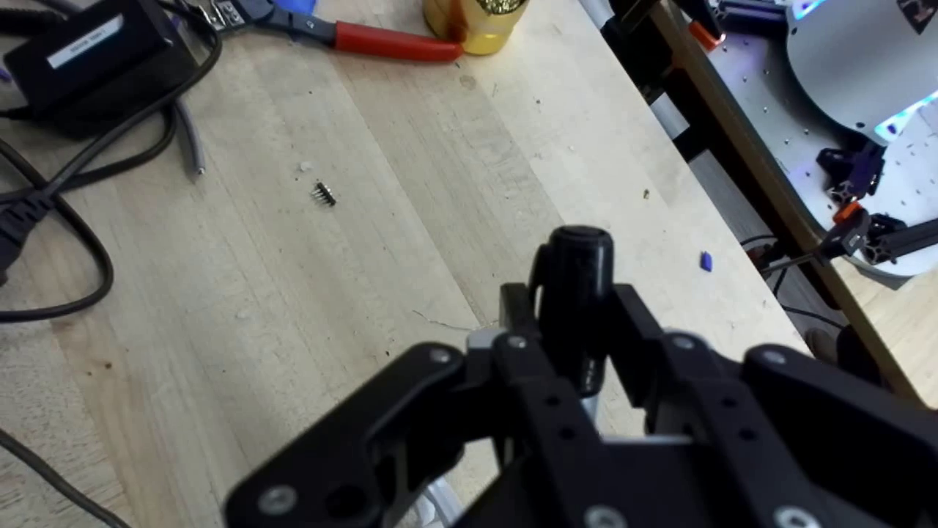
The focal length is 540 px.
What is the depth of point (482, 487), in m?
0.287
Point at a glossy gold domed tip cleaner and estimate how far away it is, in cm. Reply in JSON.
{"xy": [473, 23], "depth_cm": 35.6}
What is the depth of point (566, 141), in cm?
38.9
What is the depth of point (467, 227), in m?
0.334
